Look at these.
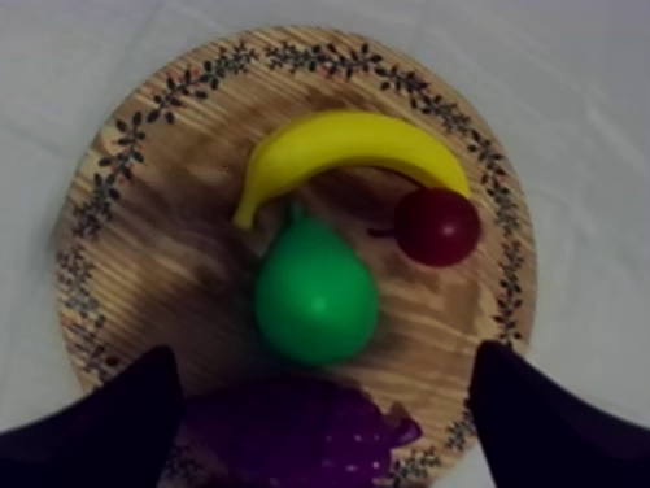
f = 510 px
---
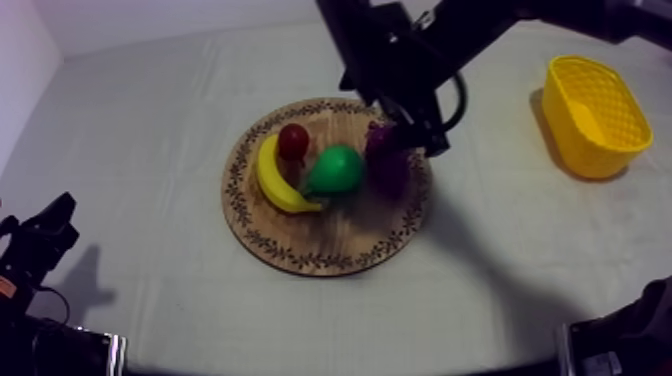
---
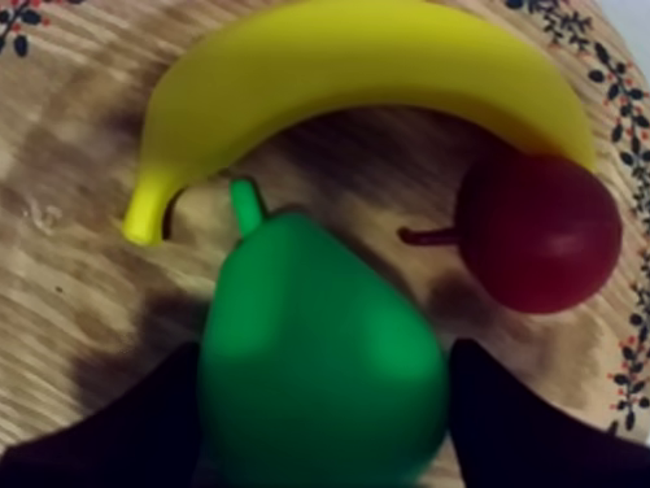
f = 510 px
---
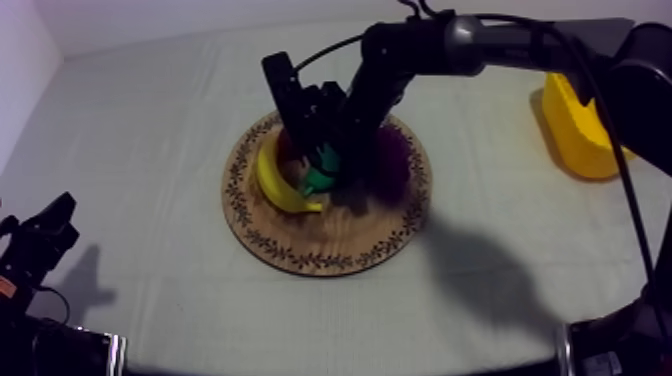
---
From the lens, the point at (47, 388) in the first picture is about 0.244 meters away.
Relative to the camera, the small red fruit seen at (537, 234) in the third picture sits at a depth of 0.124 meters.
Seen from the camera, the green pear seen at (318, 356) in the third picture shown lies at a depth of 0.105 meters.
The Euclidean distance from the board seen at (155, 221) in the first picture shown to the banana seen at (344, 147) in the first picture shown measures 0.112 meters.
